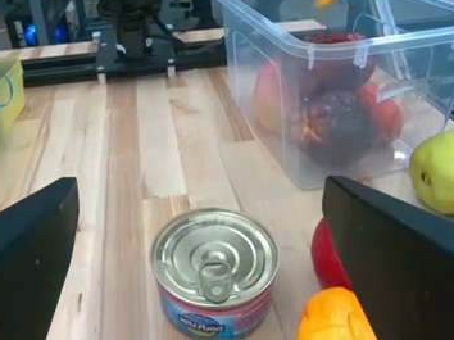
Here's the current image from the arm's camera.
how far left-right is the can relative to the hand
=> 1.9 centimeters right
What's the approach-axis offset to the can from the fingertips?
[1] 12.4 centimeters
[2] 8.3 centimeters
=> [1] 12.4 centimeters
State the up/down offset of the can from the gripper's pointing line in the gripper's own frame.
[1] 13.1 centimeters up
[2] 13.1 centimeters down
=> [2] 13.1 centimeters down
